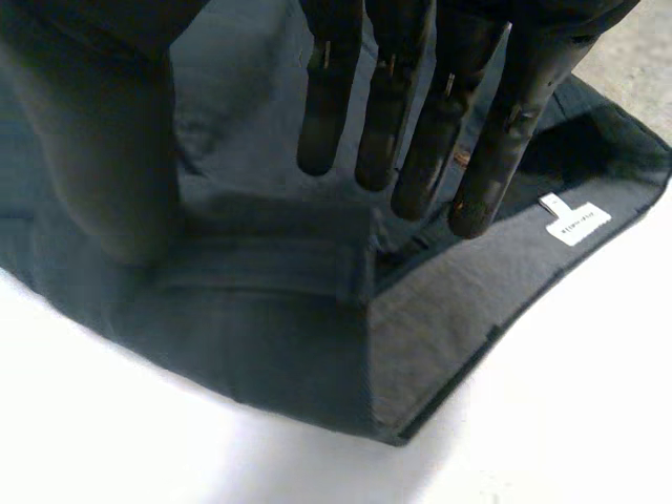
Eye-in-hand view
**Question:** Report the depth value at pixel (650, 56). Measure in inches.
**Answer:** 19.2 in

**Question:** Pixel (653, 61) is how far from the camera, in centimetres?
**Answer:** 48.7 cm

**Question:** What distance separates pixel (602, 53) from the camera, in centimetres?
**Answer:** 52.1 cm

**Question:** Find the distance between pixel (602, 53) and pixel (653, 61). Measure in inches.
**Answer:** 2.3 in

